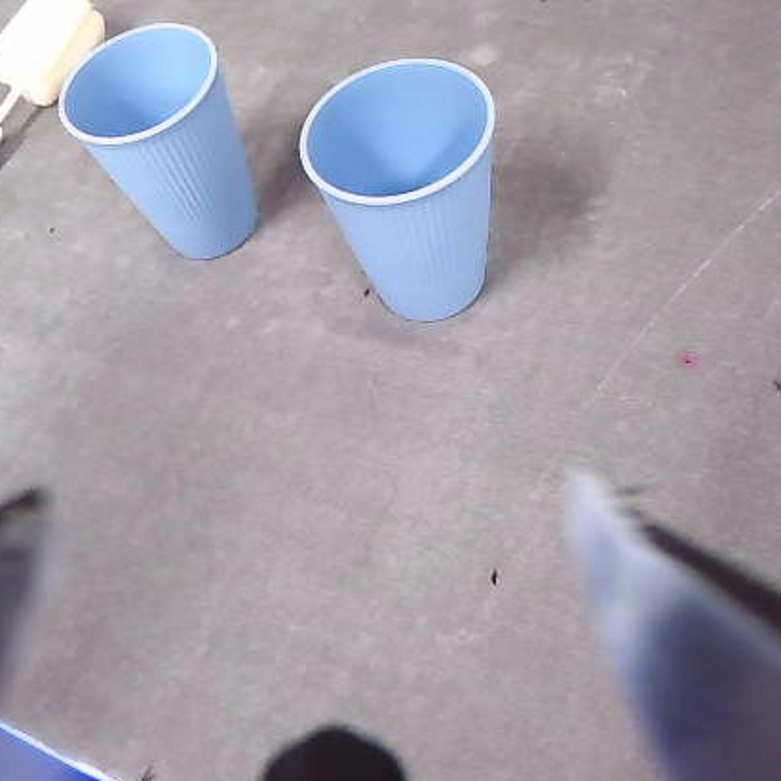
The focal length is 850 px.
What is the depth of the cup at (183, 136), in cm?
44.2
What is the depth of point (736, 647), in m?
0.095
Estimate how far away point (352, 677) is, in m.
0.351
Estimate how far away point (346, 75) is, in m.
0.546
